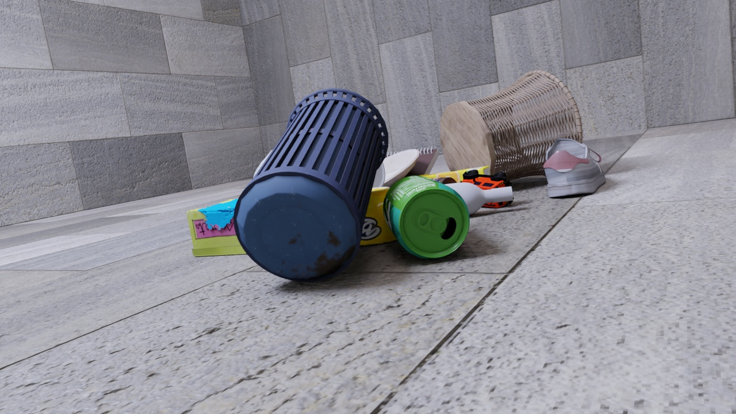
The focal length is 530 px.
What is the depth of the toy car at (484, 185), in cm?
87.1
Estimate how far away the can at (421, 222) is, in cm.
61.4
